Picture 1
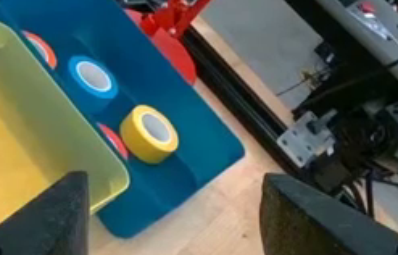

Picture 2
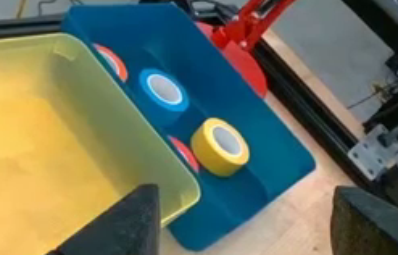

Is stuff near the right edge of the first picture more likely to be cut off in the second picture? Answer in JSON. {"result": "yes"}
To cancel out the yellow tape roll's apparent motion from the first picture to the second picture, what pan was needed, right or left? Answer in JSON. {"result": "right"}
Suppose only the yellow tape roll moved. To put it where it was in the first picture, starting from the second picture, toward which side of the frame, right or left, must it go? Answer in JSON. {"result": "left"}
